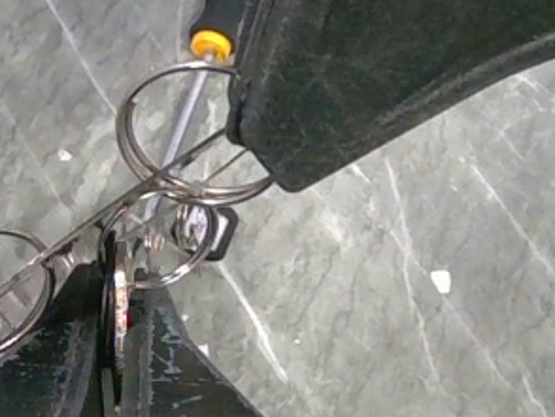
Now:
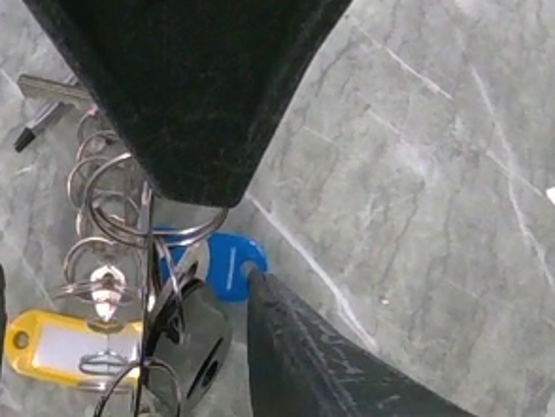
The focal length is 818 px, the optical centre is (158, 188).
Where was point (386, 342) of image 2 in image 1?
[294, 375]
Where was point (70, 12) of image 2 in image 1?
moved
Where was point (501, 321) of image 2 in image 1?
[385, 372]
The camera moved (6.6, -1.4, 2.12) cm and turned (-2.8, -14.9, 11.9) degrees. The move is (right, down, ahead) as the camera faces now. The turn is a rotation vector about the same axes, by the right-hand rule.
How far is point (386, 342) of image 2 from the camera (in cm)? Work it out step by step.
In image 1: (294, 375)
Lens distortion: small
Corrected for the turn = (294, 375) rotated by (2.8, 14.9, -11.9) degrees = (560, 290)
Disparity in x = 560 − 386 = 174 px
Pixels from centre = 560 − 158 = 402 px
Depth = (focal length × move right − pixels from centre × move ahead) / disparity = (818 × 6.6 − 402 × 2.12) / 174 = (5398.8 − 852.24) / 174 = 4546.56 / 174 = 26.1 cm
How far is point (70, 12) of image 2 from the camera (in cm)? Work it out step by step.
In image 1: it moved, so can't triangulate
Depth by eye ≈ 9.4 cm
